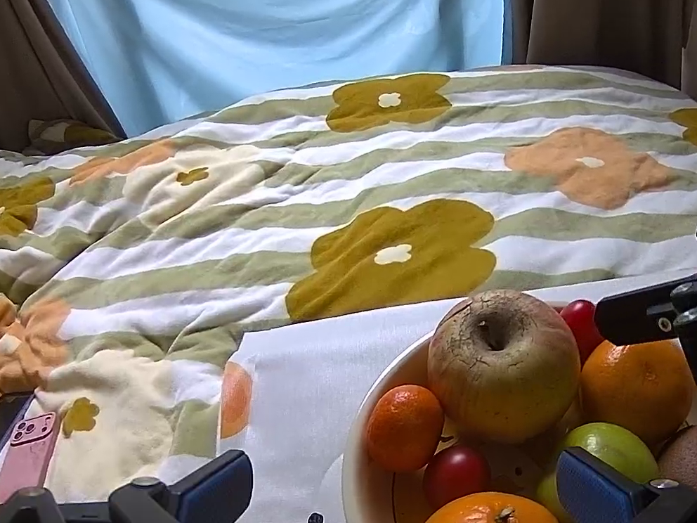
**The flowered quilt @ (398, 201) is how far from the big dull apple @ (504, 366) (cm)?**
Somewhere around 58.7 centimeters.

**I want to know how far the flowered quilt is from the camera. Measure in cm.**
It's 76.2 centimeters away.

**The dark phone @ (1, 433) or the green apple @ (616, 443): which one is nearer the camera?**
Looks like the green apple.

**Which one is more in the foreground, the cream bowl or the pink phone @ (29, 457)?**
The cream bowl is nearer.

**For my lab report, what is the width of the tangerine (cm)?**
3.2 centimeters wide.

